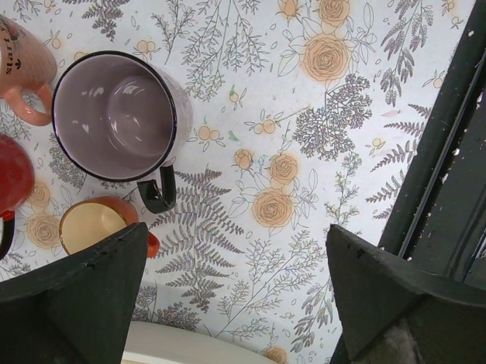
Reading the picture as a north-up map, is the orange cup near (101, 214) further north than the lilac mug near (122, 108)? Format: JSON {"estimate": "no"}
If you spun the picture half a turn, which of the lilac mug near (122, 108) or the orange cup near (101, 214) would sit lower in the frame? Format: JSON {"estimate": "the lilac mug"}
